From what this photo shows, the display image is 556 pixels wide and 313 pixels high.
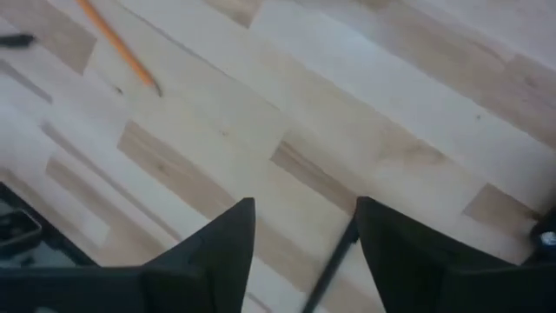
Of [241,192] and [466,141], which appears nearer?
[466,141]

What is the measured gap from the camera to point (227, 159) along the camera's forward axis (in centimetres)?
27.4

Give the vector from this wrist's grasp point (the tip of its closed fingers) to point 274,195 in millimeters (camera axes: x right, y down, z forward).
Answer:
(-14, 16, 156)

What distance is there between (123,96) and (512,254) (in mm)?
381

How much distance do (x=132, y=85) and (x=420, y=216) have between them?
0.303 m

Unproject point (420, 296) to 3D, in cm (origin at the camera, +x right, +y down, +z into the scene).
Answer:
(3.3, 3.2, 6.6)

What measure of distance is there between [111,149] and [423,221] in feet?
1.049

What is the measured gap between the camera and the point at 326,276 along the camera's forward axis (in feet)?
0.853

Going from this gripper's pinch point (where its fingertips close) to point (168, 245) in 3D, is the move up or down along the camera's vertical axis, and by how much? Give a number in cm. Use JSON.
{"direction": "down", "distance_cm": 7.6}

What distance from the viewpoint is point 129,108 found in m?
0.296

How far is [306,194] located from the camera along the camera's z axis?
257 mm

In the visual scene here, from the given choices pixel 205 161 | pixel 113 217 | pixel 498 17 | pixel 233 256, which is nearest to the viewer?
pixel 233 256

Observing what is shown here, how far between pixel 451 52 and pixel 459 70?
0.050 ft

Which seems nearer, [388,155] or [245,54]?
[388,155]

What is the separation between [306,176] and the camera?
255 millimetres

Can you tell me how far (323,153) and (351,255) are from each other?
0.311ft

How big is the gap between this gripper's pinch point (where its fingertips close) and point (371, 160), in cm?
14.7

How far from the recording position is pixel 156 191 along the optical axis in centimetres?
30.0

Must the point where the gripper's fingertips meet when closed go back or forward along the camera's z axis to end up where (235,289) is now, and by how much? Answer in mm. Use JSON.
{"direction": "back", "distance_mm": 31}

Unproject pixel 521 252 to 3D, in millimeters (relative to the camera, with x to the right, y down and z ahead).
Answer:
(188, 73, 216)

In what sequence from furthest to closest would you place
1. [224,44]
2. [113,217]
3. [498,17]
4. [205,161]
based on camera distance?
[113,217] → [205,161] → [224,44] → [498,17]

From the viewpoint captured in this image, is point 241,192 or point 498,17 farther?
point 241,192

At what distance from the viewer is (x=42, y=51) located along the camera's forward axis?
0.317 metres

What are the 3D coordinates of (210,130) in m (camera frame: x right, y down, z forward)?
(-0.066, -0.027, 0.275)

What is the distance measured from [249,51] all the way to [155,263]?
8.94 inches

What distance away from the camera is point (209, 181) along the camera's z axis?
0.282 meters

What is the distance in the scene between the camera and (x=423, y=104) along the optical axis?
22.3cm
